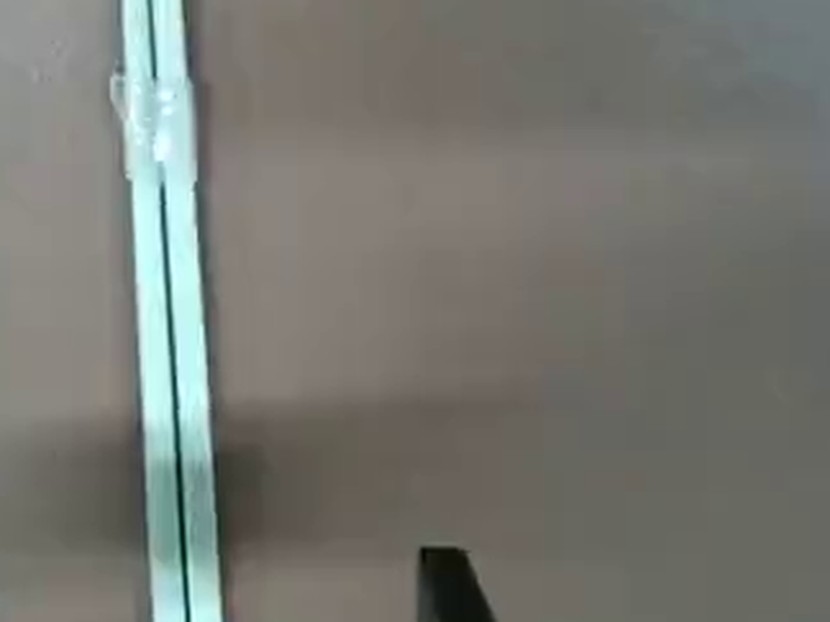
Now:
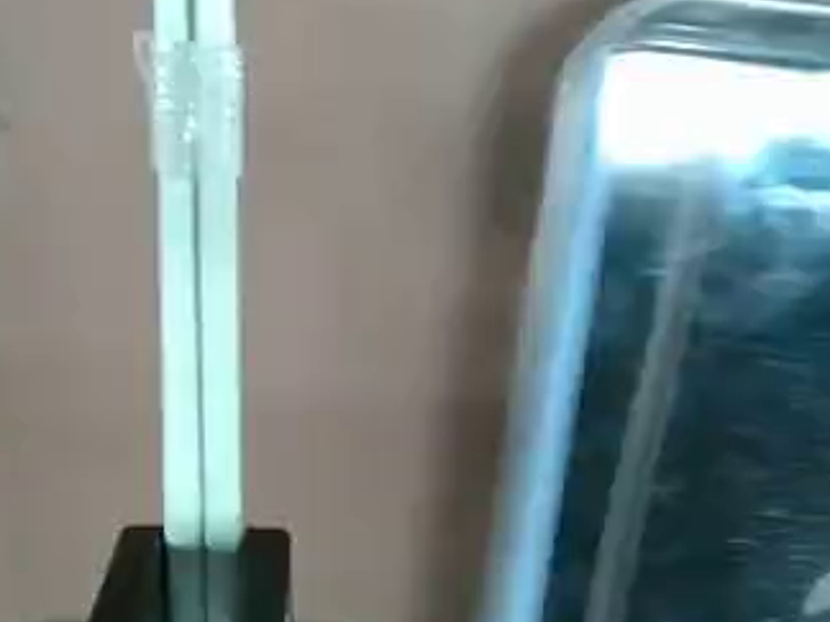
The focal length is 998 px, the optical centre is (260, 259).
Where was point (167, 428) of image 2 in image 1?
moved
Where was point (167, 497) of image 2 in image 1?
moved
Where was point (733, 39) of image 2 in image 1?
out of view
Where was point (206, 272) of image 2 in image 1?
moved
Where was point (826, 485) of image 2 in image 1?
out of view
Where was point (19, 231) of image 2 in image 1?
out of view
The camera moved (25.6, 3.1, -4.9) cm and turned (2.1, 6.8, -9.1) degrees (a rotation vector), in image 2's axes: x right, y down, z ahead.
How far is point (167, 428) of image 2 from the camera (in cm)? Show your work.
Match in image 1: it moved, so can't triangulate
Estimated depth ≈ 15.0 cm
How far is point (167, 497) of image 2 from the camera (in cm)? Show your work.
Match in image 1: it moved, so can't triangulate
Estimated depth ≈ 15.0 cm
